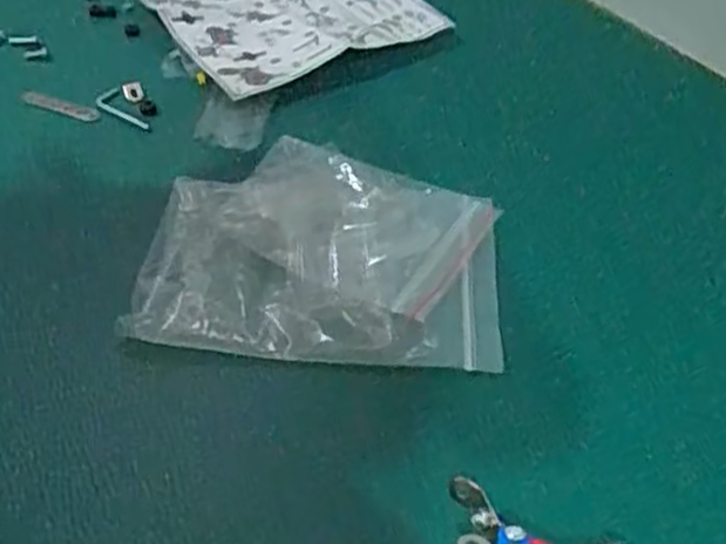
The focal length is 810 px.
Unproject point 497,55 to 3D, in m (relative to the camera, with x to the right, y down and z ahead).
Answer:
(0.082, -0.132, 0.496)

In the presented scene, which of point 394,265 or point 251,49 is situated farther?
point 251,49

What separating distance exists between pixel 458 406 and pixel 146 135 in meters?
0.270

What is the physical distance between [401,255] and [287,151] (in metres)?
0.096

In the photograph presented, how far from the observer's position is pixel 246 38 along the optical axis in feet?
1.790

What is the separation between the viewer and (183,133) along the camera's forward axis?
0.480m

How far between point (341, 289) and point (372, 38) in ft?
0.775

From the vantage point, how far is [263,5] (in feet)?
1.916

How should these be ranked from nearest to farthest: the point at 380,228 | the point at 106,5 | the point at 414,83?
the point at 380,228 < the point at 414,83 < the point at 106,5

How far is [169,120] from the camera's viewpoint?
1.624 feet

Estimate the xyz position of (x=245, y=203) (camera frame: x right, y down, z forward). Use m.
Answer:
(-0.059, -0.034, 0.402)

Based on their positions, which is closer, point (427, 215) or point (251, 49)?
point (427, 215)

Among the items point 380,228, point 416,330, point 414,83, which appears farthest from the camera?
point 414,83

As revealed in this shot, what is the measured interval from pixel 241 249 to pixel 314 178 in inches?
2.23

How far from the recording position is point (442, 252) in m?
0.376

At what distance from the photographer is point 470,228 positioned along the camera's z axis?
1.296 feet

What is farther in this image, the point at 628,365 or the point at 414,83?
the point at 414,83

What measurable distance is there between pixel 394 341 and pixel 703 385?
0.136 m

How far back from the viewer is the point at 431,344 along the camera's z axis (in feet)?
1.134

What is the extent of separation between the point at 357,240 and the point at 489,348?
0.278 ft

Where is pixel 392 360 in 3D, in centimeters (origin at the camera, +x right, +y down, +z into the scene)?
(1.2, 3.8, 34.5)

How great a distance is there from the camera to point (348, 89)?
19.47 inches

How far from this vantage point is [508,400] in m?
0.335
